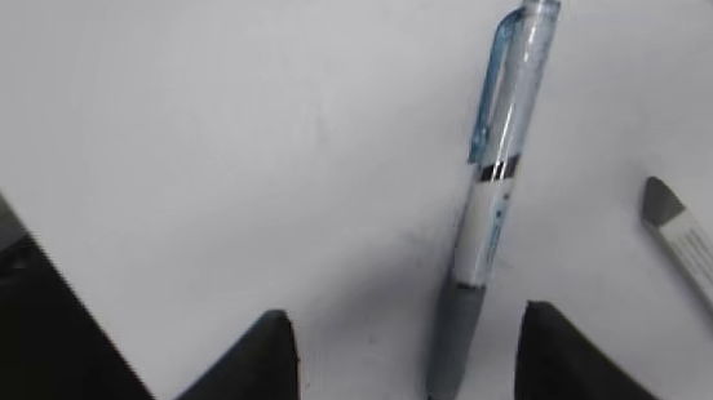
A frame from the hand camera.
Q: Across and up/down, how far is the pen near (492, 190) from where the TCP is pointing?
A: Move 24mm to the right and 10mm up.
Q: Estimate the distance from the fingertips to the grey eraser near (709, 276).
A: I estimate 104mm.
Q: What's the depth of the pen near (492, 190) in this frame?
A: It's 172mm away.
